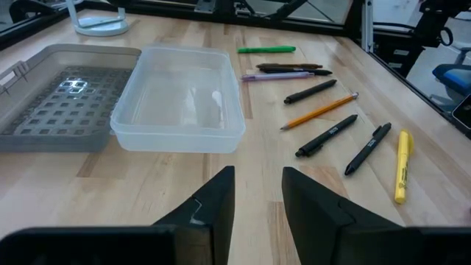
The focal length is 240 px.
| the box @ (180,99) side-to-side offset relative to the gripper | left 9.3 centimeters |
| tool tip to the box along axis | 24.4 centimeters |
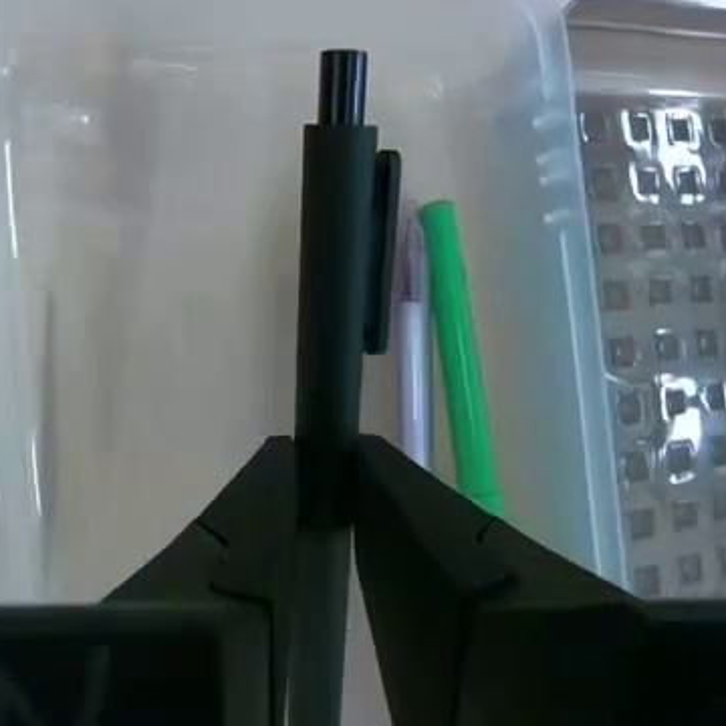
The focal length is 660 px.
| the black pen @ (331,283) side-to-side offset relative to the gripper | left 0.2 centimeters |
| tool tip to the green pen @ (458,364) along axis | 5.9 centimeters |
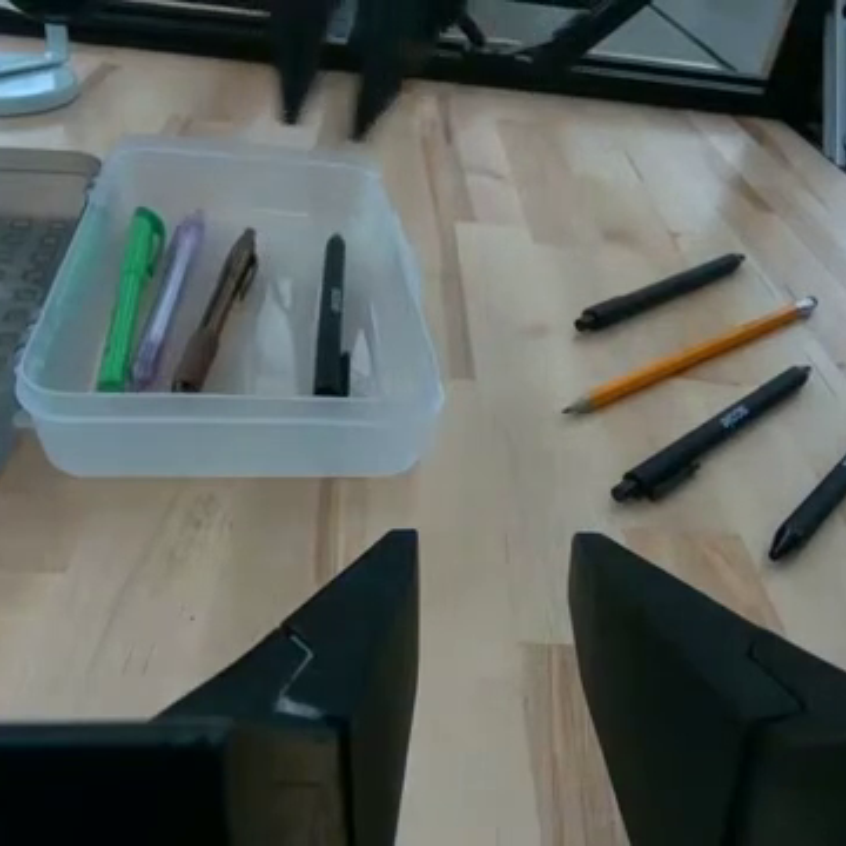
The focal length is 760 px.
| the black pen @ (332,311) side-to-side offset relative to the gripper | left 5.3 centimeters |
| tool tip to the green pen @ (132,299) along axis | 22.6 centimeters |
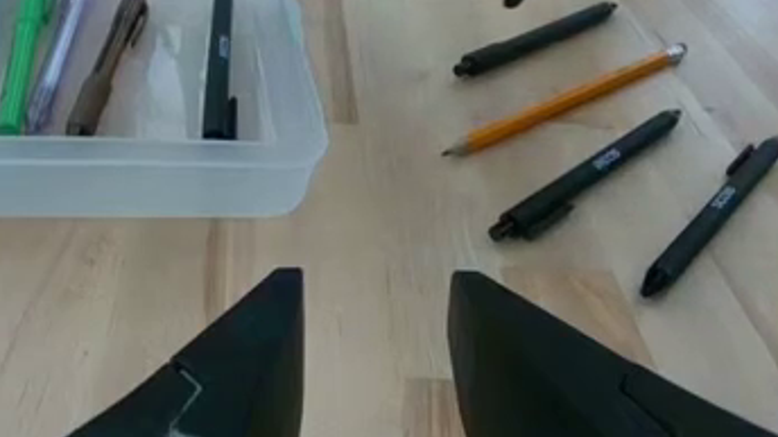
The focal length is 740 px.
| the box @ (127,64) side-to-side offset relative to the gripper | left 9.7 centimeters |
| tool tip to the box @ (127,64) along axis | 24.3 centimeters |
